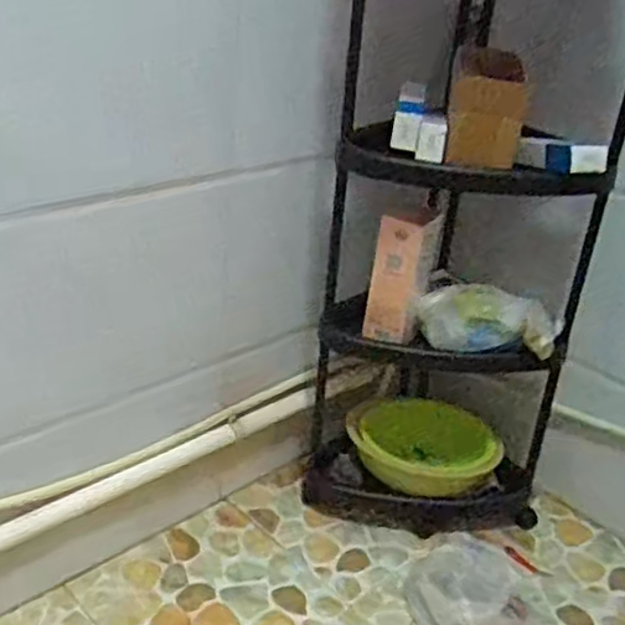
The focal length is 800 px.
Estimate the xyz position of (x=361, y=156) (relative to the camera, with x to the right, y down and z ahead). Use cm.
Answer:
(6.3, -20.2, 103.0)

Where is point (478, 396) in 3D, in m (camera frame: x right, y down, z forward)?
(0.271, 0.137, 1.322)

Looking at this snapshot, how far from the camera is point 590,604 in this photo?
1.21 m

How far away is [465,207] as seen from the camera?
122.6 cm

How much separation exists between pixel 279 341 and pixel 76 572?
1.535 ft

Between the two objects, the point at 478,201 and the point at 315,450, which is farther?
the point at 315,450

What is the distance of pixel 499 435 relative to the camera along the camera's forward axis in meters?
1.31

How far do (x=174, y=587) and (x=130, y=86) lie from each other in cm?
72.1

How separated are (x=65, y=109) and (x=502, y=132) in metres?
0.54

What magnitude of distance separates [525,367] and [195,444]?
529 millimetres

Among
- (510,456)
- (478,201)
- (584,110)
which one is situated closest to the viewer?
(584,110)

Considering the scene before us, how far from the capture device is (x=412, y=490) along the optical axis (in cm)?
133.0

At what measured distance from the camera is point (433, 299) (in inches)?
46.25

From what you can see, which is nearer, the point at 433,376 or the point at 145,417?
the point at 145,417

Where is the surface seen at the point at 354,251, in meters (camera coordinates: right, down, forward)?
(0.059, -0.087, 1.128)

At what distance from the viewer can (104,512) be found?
1.26m

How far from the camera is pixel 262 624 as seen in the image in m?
1.16

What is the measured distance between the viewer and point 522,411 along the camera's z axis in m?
1.26

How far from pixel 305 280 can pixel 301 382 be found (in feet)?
0.56

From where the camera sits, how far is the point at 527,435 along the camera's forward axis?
50.62 inches

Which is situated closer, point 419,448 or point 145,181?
point 145,181

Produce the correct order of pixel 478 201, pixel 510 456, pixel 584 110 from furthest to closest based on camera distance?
pixel 510 456 > pixel 478 201 > pixel 584 110

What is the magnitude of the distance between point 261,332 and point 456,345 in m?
0.31
